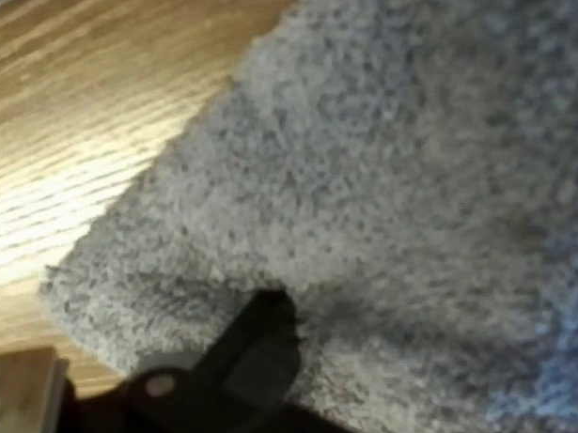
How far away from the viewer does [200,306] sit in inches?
5.73

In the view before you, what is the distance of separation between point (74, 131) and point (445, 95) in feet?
0.265

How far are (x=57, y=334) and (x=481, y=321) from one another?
0.121 m

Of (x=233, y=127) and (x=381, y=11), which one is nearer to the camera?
(x=381, y=11)

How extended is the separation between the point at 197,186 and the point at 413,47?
0.168 feet

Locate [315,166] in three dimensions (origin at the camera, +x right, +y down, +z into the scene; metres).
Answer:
(0.005, -0.009, 0.122)

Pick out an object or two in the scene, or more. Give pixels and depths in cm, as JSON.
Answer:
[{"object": "cloth", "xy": [411, 154], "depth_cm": 11.5}]

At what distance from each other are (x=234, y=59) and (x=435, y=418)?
7.9 centimetres

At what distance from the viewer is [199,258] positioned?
14.2 centimetres

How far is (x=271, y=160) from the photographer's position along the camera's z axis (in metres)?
0.125

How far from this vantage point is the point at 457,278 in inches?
4.75

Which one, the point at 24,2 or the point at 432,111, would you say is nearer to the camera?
the point at 432,111

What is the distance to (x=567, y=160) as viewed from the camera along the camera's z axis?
0.104 meters

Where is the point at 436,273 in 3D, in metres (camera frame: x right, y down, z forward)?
(0.027, 0.010, 0.122)

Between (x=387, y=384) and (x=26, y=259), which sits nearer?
(x=387, y=384)

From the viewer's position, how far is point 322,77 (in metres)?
0.115

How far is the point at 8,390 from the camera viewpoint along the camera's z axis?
0.360 feet

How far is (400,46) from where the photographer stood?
0.108 metres
